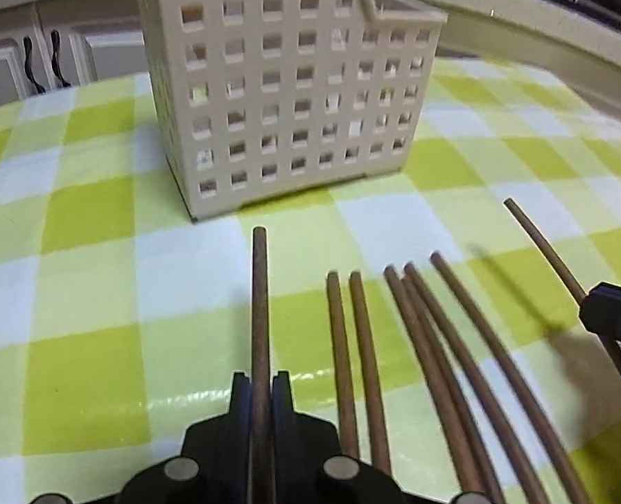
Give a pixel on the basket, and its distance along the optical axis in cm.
[278, 68], 18.1 centimetres

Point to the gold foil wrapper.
I don't see a gold foil wrapper.

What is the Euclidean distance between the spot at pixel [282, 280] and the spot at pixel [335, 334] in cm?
The spot at pixel [282, 280] and the spot at pixel [335, 334] are 3.9 centimetres apart.

